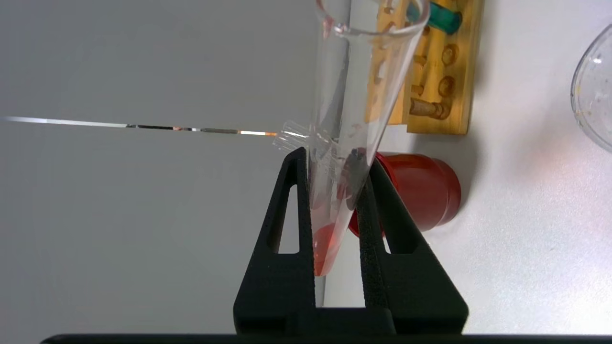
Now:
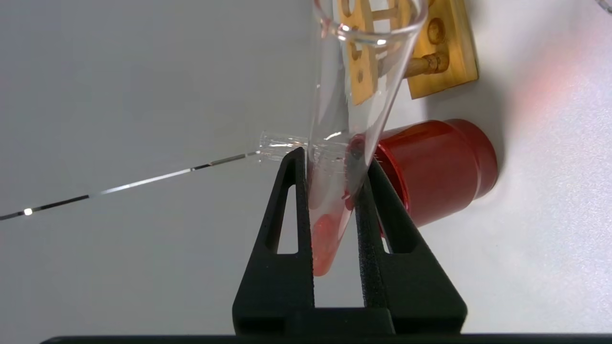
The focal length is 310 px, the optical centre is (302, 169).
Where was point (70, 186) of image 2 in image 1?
[54, 107]
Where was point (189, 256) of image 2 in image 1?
[155, 211]
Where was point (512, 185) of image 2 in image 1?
[465, 222]
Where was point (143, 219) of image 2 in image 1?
[121, 162]
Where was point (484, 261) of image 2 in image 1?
hidden
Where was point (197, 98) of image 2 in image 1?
[211, 64]
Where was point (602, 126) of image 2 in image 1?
[542, 196]
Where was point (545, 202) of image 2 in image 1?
[486, 241]
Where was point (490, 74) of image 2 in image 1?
[476, 134]
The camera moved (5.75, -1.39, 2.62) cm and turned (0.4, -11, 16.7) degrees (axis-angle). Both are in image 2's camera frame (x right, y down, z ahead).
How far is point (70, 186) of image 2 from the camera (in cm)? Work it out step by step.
Match in image 1: (54, 107)
Lens distortion: small
Without the rotation = (54, 107) rotated by (-0.4, 11, -16.7) degrees = (133, 174)
Shift in x = 133 - 70 = 63 px
Pixels from centre = 133 - 302 = -169 px
Depth = (focal length * move right - pixels from centre * move ahead) / shift = (310 * 5.75 - (-169) * 2.62) / 63 = (1782.5 - (-442.78)) / 63 = 2225.28 / 63 = 35.3 cm
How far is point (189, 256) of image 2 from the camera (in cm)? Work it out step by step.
Match in image 1: (155, 211)
Lens distortion: small
Without the rotation = (155, 211) rotated by (-0.4, 11, -16.7) degrees = (239, 240)
Shift in x = 239 - 189 = 50 px
Pixels from centre = 239 - 302 = -63 px
Depth = (focal length * move right - pixels from centre * move ahead) / shift = (310 * 5.75 - (-63) * 2.62) / 50 = (1782.5 - (-165.06)) / 50 = 1947.56 / 50 = 39.0 cm
